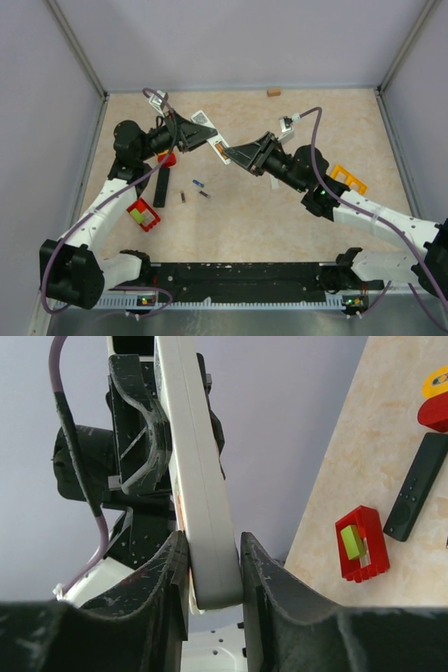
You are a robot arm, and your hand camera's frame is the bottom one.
### Any idea how wide the black remote at <419, 487> is, in cm? No need to be exact. Format: JSON
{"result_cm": 4}

### What is the length of the black remote at <419, 487> at its widest or tallest, whichever is longer, in cm? No need to be exact. Format: JSON
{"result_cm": 15}

### The white remote at <201, 483> and the black remote at <419, 487>: distance, in cm? No need to be exact. Format: JSON
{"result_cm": 39}

### Give the depth of the bench at <433, 400> relative to the camera. (Unit: cm) No need to be exact. Format: JSON
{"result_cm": 42}

### Which one is less deep in the scene, the black remote at <419, 487> or the white remote at <201, 483>? Format: JSON
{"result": "white remote"}

